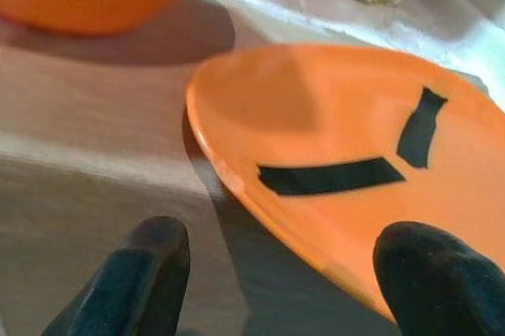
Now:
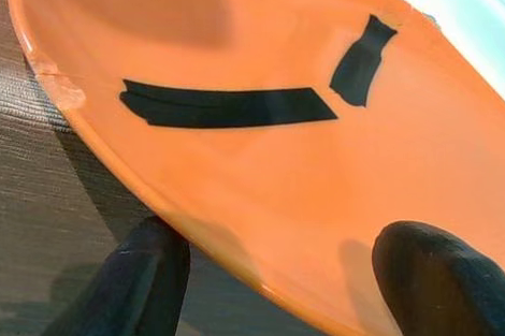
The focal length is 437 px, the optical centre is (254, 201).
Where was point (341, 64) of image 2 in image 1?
[403, 134]
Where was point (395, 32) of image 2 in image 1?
[446, 101]
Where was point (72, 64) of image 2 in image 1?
[237, 159]
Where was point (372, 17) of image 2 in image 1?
[425, 89]
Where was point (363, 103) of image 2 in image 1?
[425, 166]
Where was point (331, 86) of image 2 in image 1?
[398, 153]
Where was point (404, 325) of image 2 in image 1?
on the gripper
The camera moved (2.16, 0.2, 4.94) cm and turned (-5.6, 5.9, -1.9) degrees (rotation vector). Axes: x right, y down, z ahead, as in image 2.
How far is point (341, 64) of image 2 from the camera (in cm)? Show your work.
Same point in image 1: (403, 134)
Lens distortion: small
With the camera's turn undone = (403, 134) rotated by (5.6, -5.9, 1.9) degrees = (359, 96)
Shift in y = 96 - 64 = 32 px
Pixels from centre = 96 - 201 = -105 px
Depth = (focal length · move down - pixels from centre · move ahead) / shift = (437 · 0.2 - (-105) · 4.94) / 32 = (87.4 - (-518.7)) / 32 = 606.1 / 32 = 18.9 cm
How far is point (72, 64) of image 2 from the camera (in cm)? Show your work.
Same point in image 1: (237, 159)
Lens distortion: small
With the camera's turn undone = (237, 159) rotated by (5.6, -5.9, 1.9) degrees = (193, 113)
Shift in x = 193 - 72 = 121 px
Pixels from centre = 193 - 254 = -61 px
Depth = (focal length · move right - pixels from centre · move ahead) / shift = (437 · 2.16 - (-61) · 4.94) / 121 = (943.92 - (-301.34)) / 121 = 1245.26 / 121 = 10.3 cm
